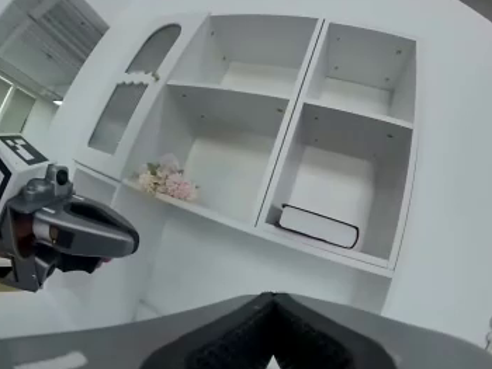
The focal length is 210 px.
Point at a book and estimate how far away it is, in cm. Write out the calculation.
Position in the image: (316, 227)
Edge pixels: (279, 214), (358, 240)
Size in pixels = √((358 − 279)² + (240 − 214)²) = 83 px
Actual size ≈ 15.9 cm
Depth = focal length × actual size ÷ size in pixels = 210 × 15.9 ÷ 83 = 40.2 cm
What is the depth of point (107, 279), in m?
0.513
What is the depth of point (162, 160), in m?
0.491
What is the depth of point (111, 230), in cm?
17.7
